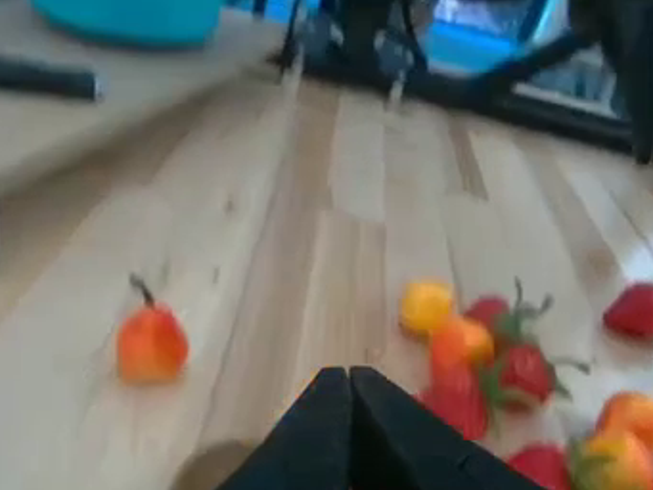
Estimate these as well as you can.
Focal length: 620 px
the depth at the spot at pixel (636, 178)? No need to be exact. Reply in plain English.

644 mm.

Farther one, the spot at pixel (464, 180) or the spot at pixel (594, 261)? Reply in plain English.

The spot at pixel (464, 180) is the more distant one.

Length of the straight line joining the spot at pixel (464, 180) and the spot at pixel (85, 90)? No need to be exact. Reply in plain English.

Just about 309 mm.

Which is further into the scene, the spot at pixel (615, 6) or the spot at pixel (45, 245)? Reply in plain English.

That's the spot at pixel (45, 245).

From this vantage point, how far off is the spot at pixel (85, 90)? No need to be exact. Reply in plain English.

Around 364 mm.

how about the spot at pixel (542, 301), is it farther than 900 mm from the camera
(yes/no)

no

